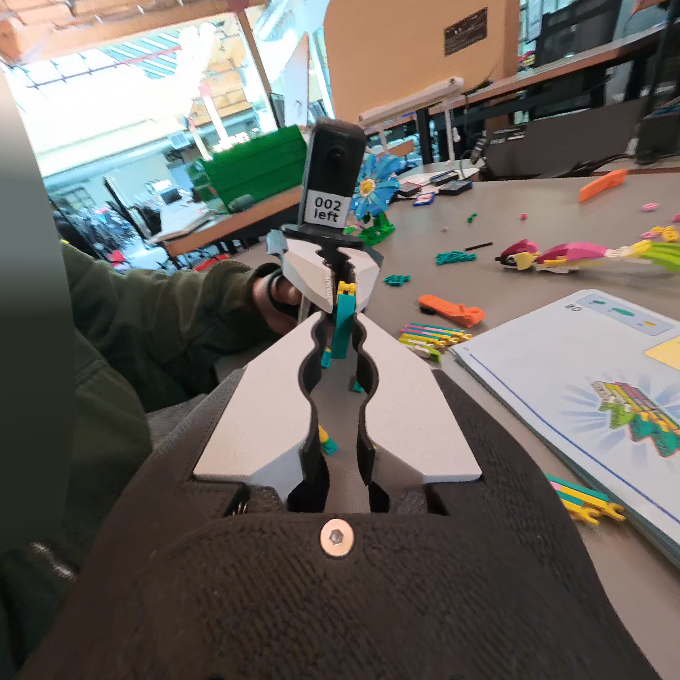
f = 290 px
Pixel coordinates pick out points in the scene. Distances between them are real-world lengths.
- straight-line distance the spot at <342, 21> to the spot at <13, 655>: 37.0 in
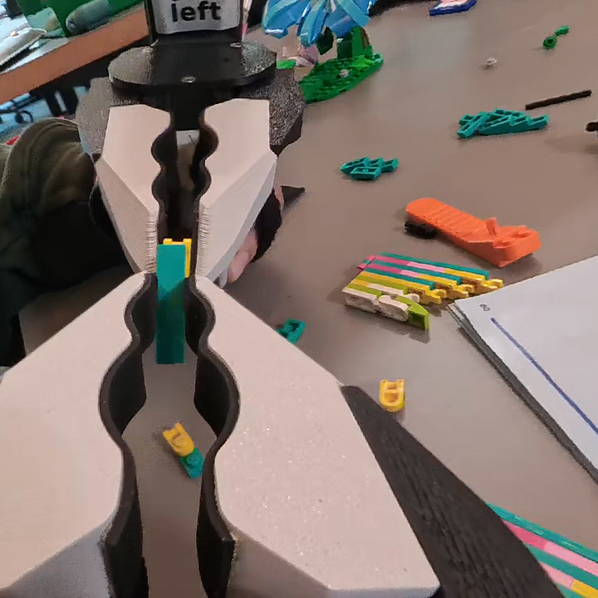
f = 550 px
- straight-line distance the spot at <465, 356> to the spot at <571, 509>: 2.6 in
